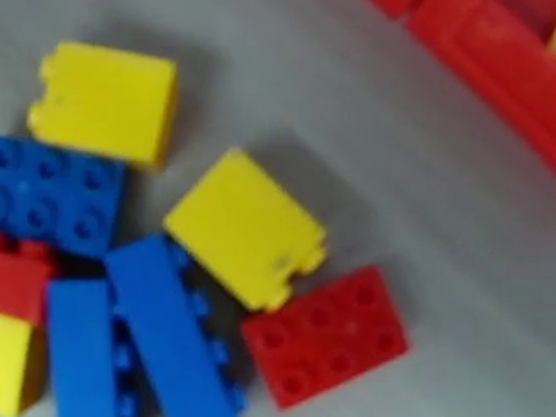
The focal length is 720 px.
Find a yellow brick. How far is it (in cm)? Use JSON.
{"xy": [234, 221], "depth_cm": 21.4}
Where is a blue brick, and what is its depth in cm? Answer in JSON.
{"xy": [183, 361], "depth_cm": 20.3}
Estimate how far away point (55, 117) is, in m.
0.21
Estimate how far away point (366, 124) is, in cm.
25.4
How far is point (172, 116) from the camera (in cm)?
24.8
